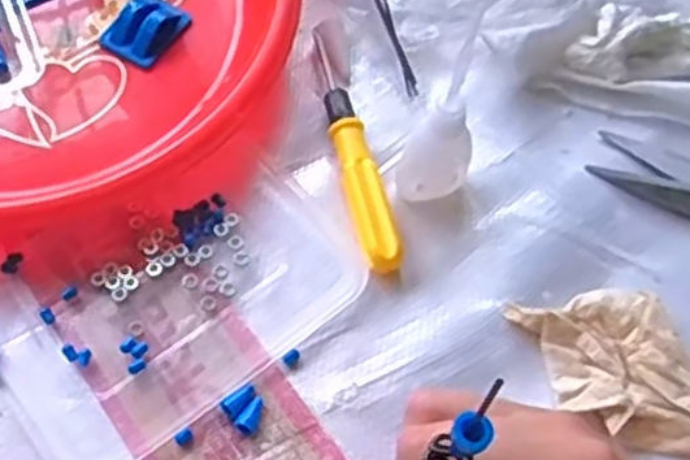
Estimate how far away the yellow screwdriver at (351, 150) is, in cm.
44.8
